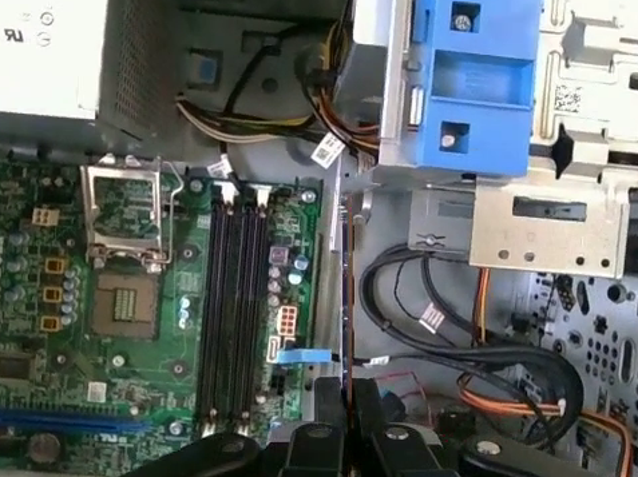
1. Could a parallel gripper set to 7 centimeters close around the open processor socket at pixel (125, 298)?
yes
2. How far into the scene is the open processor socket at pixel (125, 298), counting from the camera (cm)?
It's roughly 33.7 centimeters from the lens.
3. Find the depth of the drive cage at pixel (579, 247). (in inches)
The depth is 7.9 inches.
